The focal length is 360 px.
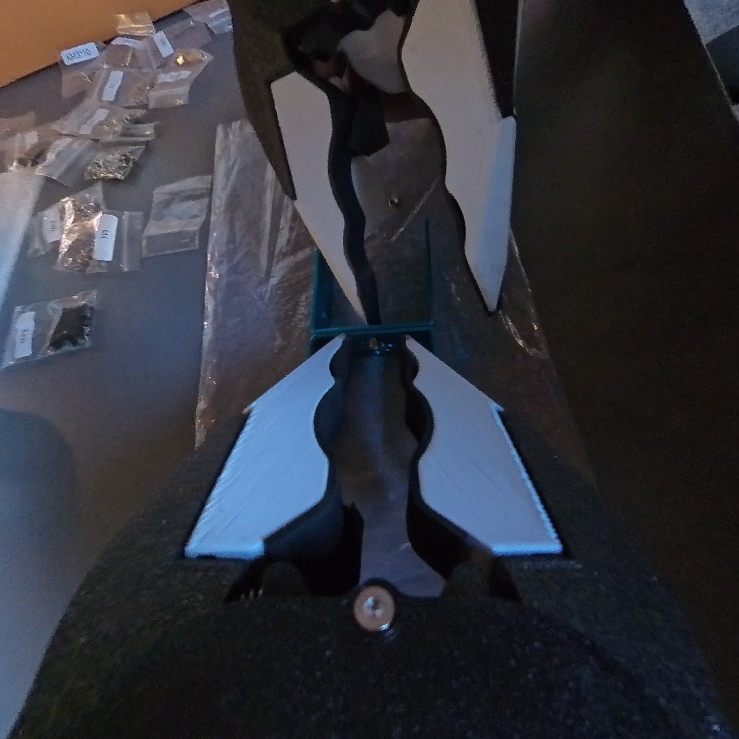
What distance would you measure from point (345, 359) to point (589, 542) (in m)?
0.08

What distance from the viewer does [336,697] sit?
43 millimetres

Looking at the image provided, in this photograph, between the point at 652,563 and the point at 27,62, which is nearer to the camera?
the point at 652,563

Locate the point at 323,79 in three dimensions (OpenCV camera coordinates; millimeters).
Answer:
(-17, -110, 140)

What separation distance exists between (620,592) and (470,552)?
2.3 centimetres

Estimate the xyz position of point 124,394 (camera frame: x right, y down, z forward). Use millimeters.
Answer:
(-132, 14, 201)

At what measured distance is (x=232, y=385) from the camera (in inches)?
7.51

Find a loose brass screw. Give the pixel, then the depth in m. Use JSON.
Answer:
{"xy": [392, 200], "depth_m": 0.213}

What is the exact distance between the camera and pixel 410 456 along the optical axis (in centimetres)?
16.1

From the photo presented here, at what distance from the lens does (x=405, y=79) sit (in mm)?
118

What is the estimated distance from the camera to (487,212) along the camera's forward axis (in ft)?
0.40

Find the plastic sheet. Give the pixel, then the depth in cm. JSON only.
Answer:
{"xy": [247, 245], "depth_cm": 22.2}

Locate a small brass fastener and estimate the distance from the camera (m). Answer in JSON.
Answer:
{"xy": [373, 344], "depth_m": 0.166}

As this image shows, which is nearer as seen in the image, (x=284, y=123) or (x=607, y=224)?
(x=284, y=123)

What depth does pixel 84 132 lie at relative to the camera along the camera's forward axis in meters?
0.29

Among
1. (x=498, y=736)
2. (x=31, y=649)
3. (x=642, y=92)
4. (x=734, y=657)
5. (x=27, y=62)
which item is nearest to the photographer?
(x=498, y=736)

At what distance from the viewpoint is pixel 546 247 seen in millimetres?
185

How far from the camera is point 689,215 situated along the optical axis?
0.18 metres

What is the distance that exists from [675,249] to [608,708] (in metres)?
0.20

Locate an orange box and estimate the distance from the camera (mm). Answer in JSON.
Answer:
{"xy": [42, 2], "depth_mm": 303}

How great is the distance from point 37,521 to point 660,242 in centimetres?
33.6
